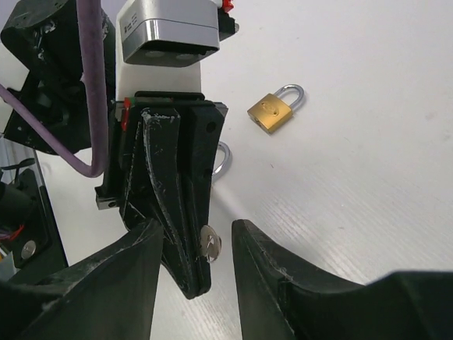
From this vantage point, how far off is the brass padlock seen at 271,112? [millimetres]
390 mm.
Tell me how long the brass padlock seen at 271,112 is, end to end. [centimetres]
7.5 cm.
